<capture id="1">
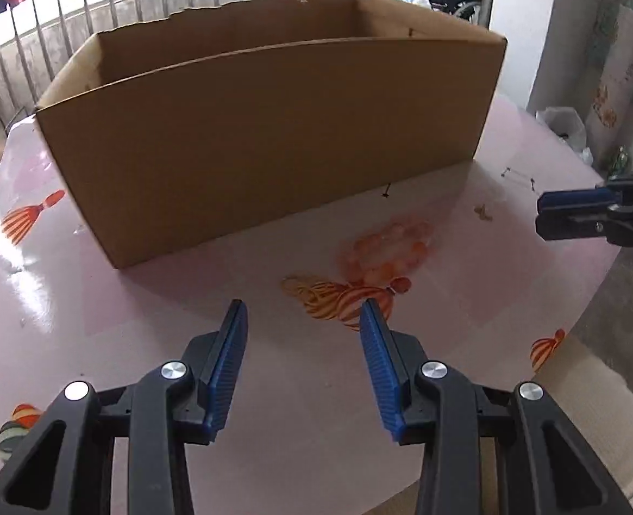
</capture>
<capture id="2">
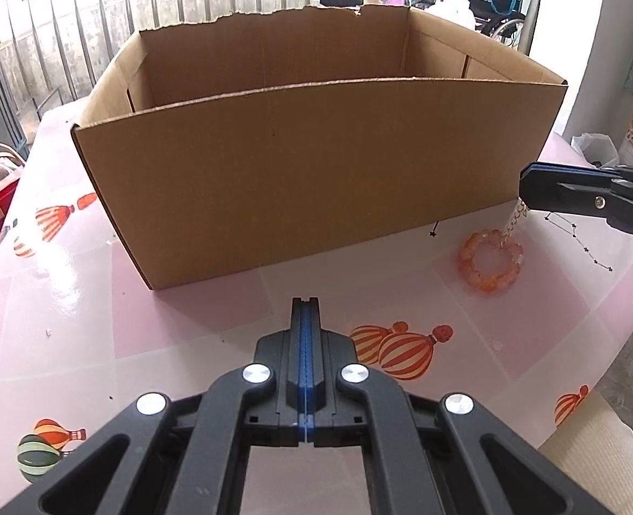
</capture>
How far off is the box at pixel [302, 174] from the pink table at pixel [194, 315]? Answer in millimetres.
roughly 99 mm
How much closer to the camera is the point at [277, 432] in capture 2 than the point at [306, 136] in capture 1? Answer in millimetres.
104 mm
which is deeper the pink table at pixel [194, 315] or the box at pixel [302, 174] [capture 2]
the pink table
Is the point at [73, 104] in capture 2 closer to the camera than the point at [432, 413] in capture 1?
no
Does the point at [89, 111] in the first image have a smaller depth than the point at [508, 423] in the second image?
yes
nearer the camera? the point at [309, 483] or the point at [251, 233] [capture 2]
the point at [309, 483]
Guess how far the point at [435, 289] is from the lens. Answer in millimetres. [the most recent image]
roughly 194 mm
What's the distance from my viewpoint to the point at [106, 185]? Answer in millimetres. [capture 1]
roughly 138 mm
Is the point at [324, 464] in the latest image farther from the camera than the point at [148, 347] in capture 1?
no
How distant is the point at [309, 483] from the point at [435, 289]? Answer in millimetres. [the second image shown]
roughly 130 mm
